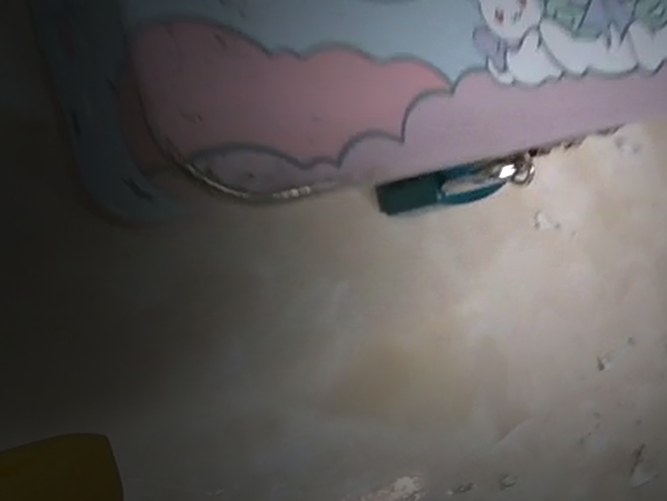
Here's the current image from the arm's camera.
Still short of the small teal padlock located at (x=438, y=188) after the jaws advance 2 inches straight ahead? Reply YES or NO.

YES.

